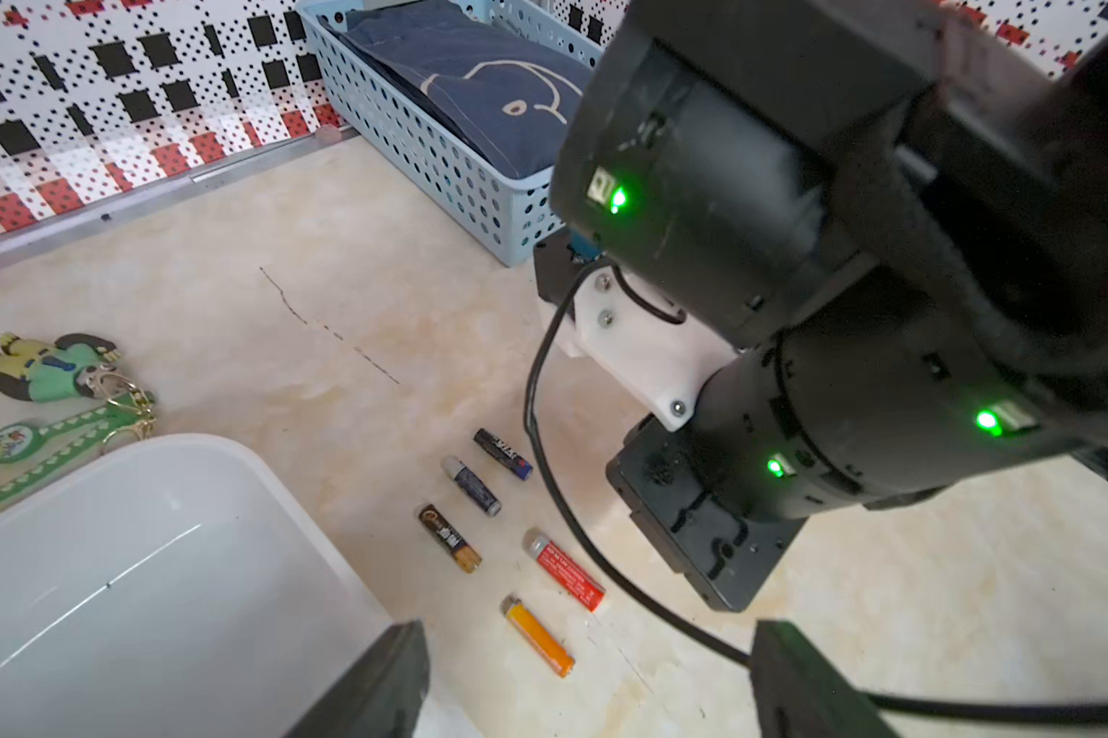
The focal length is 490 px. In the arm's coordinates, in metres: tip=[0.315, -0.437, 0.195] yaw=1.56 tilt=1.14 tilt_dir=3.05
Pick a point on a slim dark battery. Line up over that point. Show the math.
Slim dark battery: pixel (484, 439)
Spot straight below the gripper: (523, 726)
Gap right in the picture ~ -0.036 m
Gap up in the picture ~ 0.142 m
Picture right, in the arm's axes = (cos(yaw), sin(yaw)) = (cos(1.56), sin(1.56)) = (0.011, 1.000)
Picture up, in the arm's axes = (-sin(yaw), cos(yaw)) = (-1.000, 0.011)
Move = gap right * picture right + gap up * picture up = -0.036 * (0.011, 1.000) + 0.142 * (-1.000, 0.011) = (-0.142, -0.034) m
Target = tip + move = (0.315, -0.437) + (-0.142, -0.034) = (0.173, -0.471) m
Length of the move = sqrt((-0.142)**2 + (-0.034)**2) = 0.146 m
Already lined up (within 0.02 m)? 0.146 >= 0.02, so no
